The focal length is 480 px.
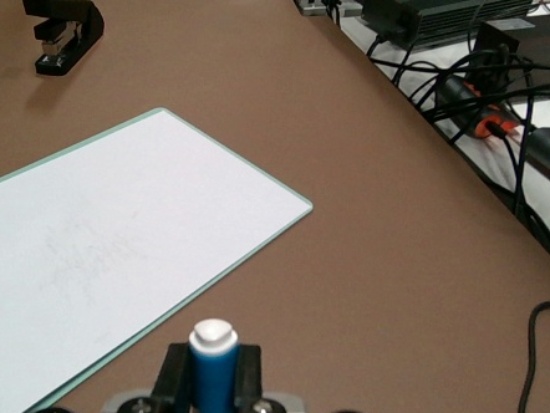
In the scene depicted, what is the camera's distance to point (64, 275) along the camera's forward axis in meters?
0.349

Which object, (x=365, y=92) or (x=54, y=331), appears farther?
(x=365, y=92)

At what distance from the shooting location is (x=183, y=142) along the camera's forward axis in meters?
0.483

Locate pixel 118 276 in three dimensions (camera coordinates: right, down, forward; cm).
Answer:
(-11.6, 5.2, 35.3)

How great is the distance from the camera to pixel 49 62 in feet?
1.849

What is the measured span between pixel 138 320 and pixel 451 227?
0.272m

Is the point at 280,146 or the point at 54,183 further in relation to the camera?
the point at 280,146

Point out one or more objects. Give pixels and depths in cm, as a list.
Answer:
- blue marker (214,392): 14.9 cm

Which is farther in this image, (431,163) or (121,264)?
(431,163)

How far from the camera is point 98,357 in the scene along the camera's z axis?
30.4cm

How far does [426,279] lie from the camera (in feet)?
1.247

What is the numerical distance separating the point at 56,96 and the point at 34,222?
0.207 m

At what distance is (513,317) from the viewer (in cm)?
36.0

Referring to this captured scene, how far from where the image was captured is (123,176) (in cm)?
43.8

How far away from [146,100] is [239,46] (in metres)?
0.182

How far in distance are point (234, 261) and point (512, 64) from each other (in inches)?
14.03

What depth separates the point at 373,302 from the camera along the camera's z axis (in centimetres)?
35.9

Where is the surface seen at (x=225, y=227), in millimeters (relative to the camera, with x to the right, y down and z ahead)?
(-41, 17, 401)
